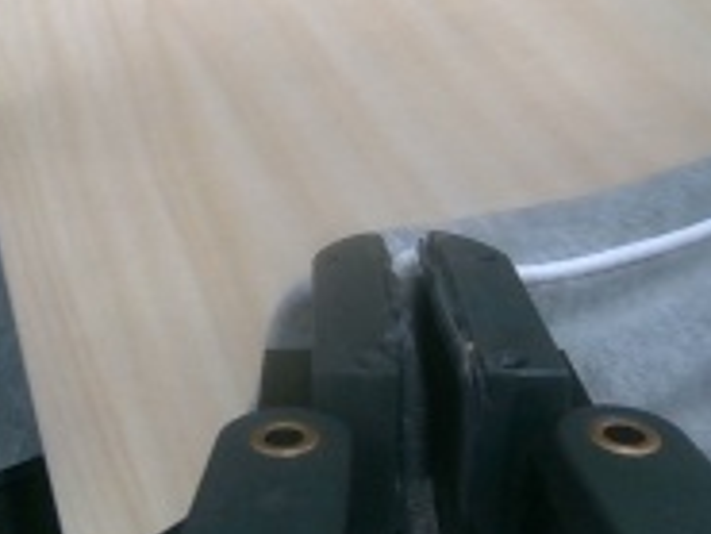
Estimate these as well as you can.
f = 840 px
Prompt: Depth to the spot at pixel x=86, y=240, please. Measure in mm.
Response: 221 millimetres

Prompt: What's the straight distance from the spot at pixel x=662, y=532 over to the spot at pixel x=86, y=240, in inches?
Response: 7 inches

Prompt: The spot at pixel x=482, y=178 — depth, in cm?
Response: 22 centimetres

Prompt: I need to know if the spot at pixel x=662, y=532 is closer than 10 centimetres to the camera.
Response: yes

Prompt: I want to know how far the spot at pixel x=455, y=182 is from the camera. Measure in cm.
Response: 22 centimetres

